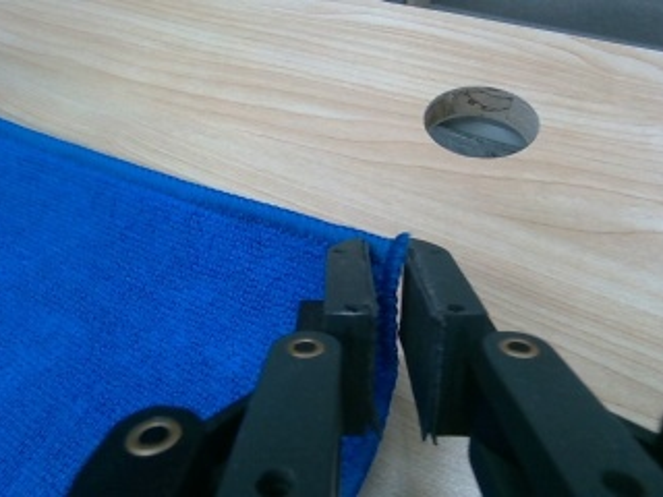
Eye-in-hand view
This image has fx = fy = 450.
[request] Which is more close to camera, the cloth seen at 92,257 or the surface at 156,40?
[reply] the cloth seen at 92,257
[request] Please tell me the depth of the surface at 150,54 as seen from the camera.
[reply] around 26.1 centimetres
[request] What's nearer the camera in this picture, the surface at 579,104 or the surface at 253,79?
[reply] the surface at 579,104
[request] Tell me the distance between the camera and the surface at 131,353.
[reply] around 13.7 centimetres
